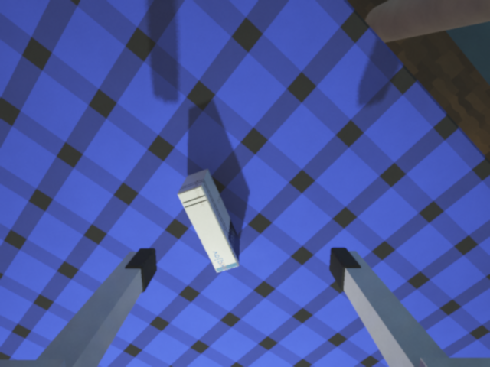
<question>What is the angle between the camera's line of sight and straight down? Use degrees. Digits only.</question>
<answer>22</answer>
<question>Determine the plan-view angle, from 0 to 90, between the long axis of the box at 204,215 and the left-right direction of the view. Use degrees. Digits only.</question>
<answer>69</answer>
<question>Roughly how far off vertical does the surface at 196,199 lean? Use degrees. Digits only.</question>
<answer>90</answer>
